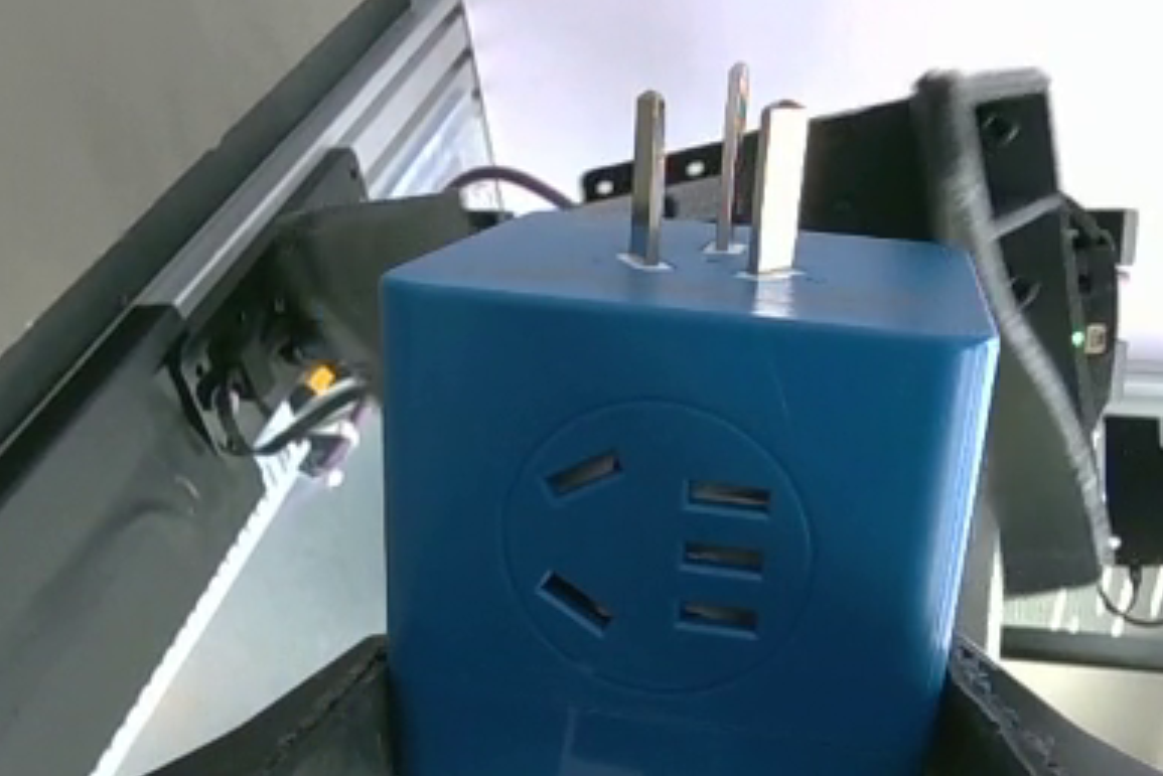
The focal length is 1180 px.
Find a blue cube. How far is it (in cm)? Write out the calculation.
Position in the image: (681, 487)
Endpoints: (387, 505), (958, 561)
Size in pixels = sqrt((958 - 387)**2 + (561 - 505)**2) = 574 px
Real size ~ 5.7 cm
Depth = focal length * real size / size in pixels = 1180 * 5.7 / 574 = 11.7 cm
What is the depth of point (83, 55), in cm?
44.2
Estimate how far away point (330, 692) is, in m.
0.119
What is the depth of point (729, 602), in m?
0.118
